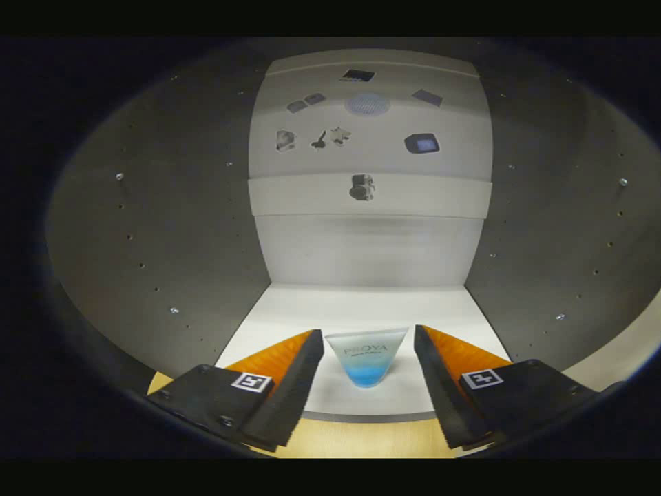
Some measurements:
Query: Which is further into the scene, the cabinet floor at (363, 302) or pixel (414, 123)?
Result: The cabinet floor at (363, 302).
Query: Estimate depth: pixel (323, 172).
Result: Approximately 31.8 cm.
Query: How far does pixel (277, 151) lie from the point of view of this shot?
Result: Approximately 31.3 cm.
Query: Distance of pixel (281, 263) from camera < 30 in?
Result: Yes.
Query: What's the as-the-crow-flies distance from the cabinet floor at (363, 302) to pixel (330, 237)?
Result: Approximately 13.1 cm.
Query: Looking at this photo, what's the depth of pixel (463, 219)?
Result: Approximately 30.4 cm.
